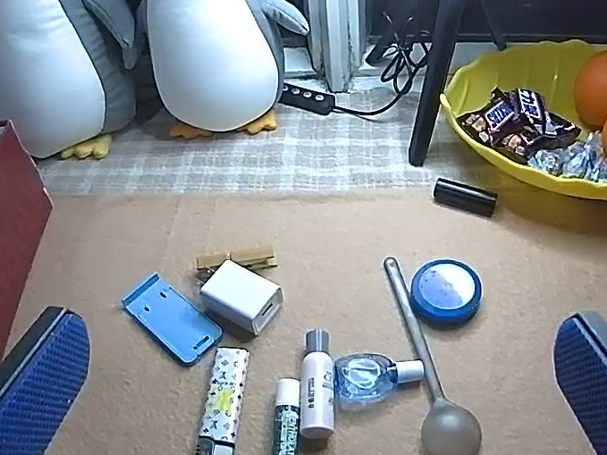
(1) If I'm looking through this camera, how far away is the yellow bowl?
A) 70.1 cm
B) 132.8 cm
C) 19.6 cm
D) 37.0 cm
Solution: D
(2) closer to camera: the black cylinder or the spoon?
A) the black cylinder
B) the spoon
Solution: B
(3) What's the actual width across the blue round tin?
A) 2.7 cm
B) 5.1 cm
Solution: B
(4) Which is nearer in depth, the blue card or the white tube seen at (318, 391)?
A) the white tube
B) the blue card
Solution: A
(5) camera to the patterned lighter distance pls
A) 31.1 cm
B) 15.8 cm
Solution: A
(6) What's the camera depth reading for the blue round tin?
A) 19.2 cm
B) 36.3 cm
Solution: B
